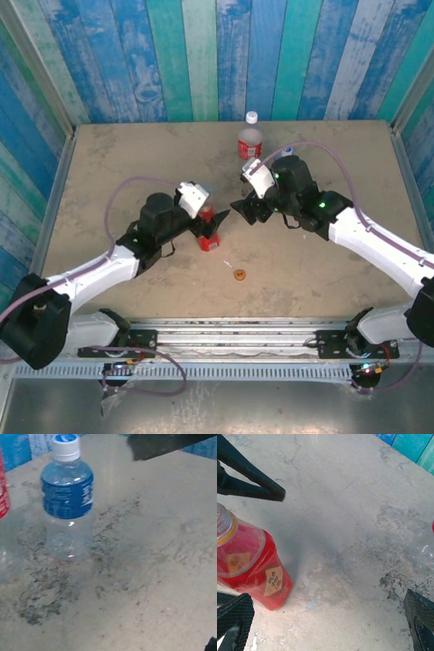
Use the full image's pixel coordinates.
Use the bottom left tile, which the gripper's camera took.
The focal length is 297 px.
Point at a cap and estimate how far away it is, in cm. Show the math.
Location: (65, 445)
Edges: (51, 447), (79, 447)
Span in the image = 79 − 51 = 28 px
Real span ≈ 2.9 cm
Depth = focal length × real span ÷ span in the image = 297 × 2.9 ÷ 28 = 30.8 cm
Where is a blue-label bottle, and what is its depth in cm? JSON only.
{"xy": [67, 492], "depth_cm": 33.5}
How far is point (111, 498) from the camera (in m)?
0.522
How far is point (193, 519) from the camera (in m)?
0.462
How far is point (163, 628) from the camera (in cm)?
31.9
